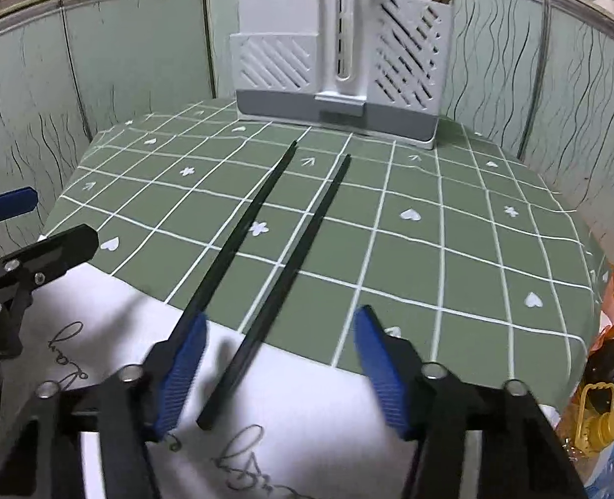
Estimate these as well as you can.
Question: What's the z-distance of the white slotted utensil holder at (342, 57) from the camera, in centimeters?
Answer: 27.1 cm.

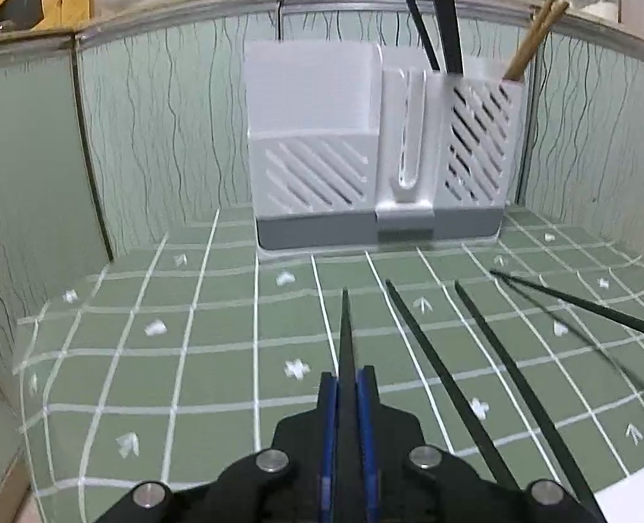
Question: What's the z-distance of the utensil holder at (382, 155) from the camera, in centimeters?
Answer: 31.7 cm.

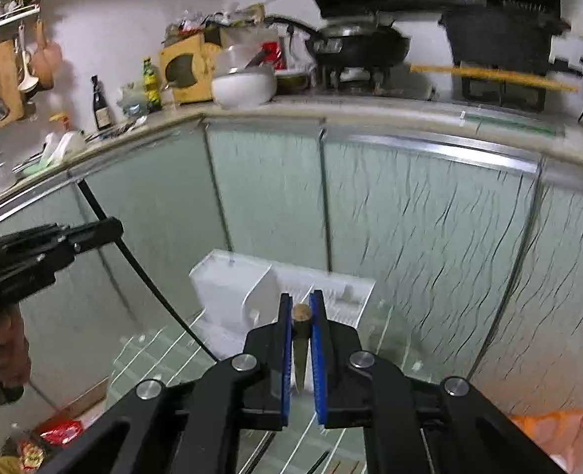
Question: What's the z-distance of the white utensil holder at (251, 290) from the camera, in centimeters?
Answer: 36.7 cm.

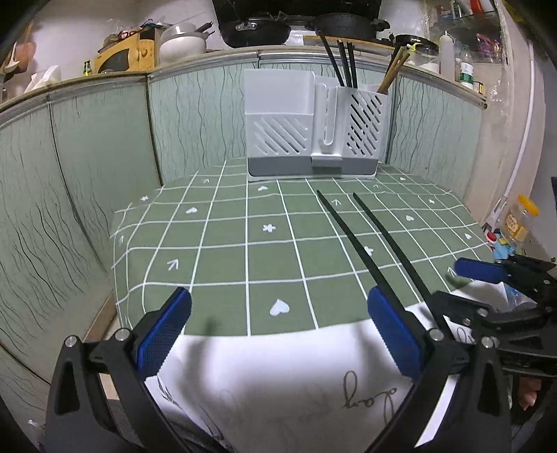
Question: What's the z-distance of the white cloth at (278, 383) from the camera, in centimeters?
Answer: 10.6 cm.

